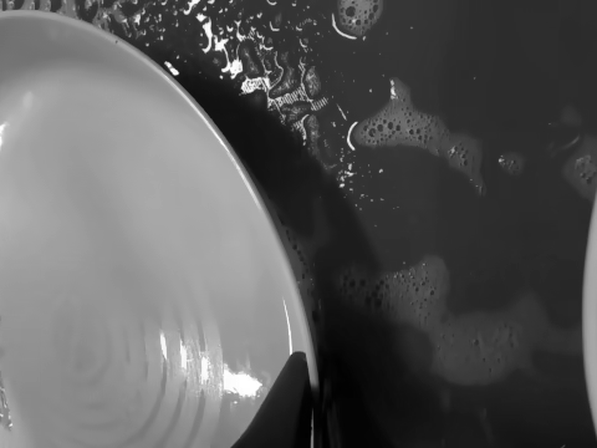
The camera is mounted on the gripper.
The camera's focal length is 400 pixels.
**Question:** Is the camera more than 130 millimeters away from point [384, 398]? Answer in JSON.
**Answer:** {"estimate": false}

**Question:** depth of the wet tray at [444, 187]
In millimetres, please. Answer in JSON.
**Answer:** {"estimate_mm": 82}

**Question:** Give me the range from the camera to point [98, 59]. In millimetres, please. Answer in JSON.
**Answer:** {"estimate_mm": 113}

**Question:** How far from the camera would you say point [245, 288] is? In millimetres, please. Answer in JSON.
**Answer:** {"estimate_mm": 102}

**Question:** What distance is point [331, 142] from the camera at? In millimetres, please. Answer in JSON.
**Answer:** {"estimate_mm": 92}

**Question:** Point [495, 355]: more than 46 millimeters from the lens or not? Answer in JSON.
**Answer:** {"estimate": true}

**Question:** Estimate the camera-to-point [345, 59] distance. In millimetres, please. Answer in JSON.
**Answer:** {"estimate_mm": 88}

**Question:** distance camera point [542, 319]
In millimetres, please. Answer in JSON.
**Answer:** {"estimate_mm": 76}

